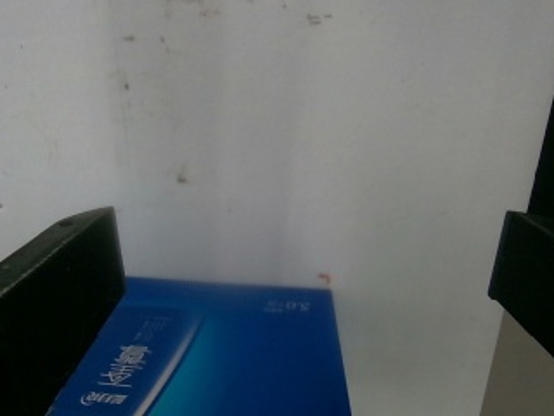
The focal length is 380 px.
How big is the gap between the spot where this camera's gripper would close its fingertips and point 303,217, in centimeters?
17.5

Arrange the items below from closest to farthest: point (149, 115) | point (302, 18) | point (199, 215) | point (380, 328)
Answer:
point (302, 18) < point (149, 115) < point (199, 215) < point (380, 328)

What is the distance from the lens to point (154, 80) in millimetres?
262

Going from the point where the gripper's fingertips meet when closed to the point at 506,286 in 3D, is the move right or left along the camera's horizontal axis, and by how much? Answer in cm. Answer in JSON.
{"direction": "right", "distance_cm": 4.7}

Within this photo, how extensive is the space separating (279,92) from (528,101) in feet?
0.556

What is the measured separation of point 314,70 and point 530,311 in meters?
0.211

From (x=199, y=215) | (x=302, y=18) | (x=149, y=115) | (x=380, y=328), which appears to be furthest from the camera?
(x=380, y=328)

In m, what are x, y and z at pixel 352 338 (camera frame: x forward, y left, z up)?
(0.320, -0.064, -0.111)

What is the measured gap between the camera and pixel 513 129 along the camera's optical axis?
0.862ft

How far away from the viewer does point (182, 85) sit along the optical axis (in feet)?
0.860

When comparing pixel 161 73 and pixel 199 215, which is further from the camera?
pixel 199 215

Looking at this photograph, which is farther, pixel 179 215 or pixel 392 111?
pixel 179 215

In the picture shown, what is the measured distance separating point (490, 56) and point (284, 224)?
181 millimetres

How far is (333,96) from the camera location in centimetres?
26.0

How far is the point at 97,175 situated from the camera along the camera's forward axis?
28.5 centimetres

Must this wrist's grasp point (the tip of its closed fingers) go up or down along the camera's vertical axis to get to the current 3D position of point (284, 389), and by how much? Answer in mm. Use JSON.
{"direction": "down", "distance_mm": 88}

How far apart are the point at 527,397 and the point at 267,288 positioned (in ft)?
0.822

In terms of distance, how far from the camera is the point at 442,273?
11.72 inches

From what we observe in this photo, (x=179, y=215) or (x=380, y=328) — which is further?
(x=380, y=328)

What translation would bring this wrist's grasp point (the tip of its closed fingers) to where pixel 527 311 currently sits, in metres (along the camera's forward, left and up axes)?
(-0.030, -0.048, -0.015)

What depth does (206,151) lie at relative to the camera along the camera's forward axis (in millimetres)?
276

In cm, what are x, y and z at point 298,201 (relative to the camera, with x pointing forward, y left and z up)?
(28.5, -1.6, 0.5)

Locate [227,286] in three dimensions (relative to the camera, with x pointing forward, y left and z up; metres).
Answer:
(0.302, 0.040, -0.063)

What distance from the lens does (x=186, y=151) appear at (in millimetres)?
276

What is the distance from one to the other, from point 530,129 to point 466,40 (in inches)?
3.03

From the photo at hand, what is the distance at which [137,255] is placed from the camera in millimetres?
304

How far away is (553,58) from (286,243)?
219 mm
